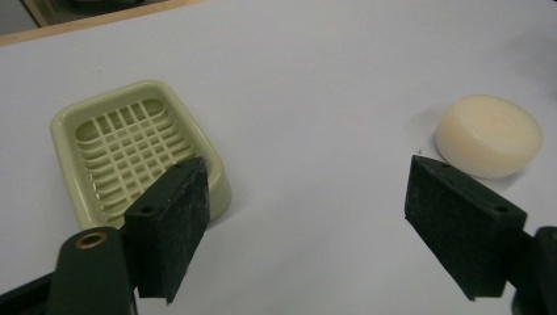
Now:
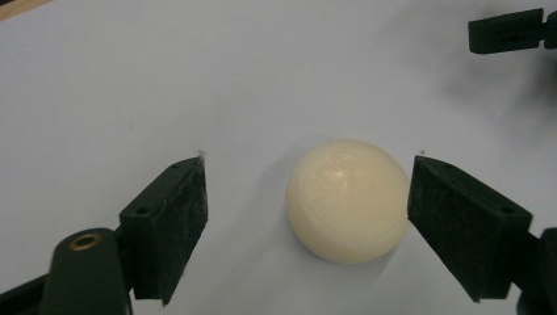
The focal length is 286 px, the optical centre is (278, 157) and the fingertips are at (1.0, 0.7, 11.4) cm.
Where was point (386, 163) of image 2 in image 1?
[522, 112]
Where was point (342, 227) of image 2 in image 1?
[494, 139]
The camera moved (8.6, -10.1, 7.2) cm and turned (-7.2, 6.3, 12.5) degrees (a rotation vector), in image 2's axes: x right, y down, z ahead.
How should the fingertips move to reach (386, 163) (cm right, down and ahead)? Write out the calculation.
Match in image 1: (522, 112)
Lens distortion: small
Without the rotation = (522, 112) rotated by (7.2, -6.3, -12.5) degrees = (462, 33)
Shift in y = 33 − 163 = -130 px
Pixels from centre = 33 − 157 = -124 px
Depth = (focal length × move down − pixels from centre × move ahead) ÷ shift = (286 × (-10.1) − (-124) × 7.2) ÷ (-130) = (-2888.6 − (-892.8)) ÷ (-130) = -1995.8 ÷ (-130) = 15.4 cm
Right of the camera = (x − centre x) × depth ÷ focal length = (386 − 278) × 15.4 ÷ 286 = 5.8 cm
Down from the camera = (y − centre y) × depth ÷ focal length = (163 − 157) × 15.4 ÷ 286 = 0.3 cm
From the fingertips = (right, down, depth) − fingertips = (5.8, 0.3, 15.4) − (1.0, 0.7, 11.4) = (4.8, -0.4, 4.0) cm
Between the fingers? no
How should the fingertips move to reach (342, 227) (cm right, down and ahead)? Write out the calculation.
Match in image 1: (494, 139)
Lens distortion: small
Without the rotation = (494, 139) rotated by (7.2, -6.3, -12.5) degrees = (441, 64)
Shift in y = 64 − 227 = -163 px
Pixels from centre = 64 − 157 = -93 px
Depth = (focal length × move down − pixels from centre × move ahead) ÷ shift = (286 × (-10.1) − (-93) × 7.2) ÷ (-163) = (-2888.6 − (-669.6)) ÷ (-163) = -2219 ÷ (-163) = 13.6 cm
Right of the camera = (x − centre x) × depth ÷ focal length = (342 − 278) × 13.6 ÷ 286 = 3.0 cm
Down from the camera = (y − centre y) × depth ÷ focal length = (227 − 157) × 13.6 ÷ 286 = 3.3 cm
From the fingertips = (right, down, depth) − fingertips = (3.0, 3.3, 13.6) − (1.0, 0.7, 11.4) = (2.0, 2.6, 2.2) cm
Between the fingers? no
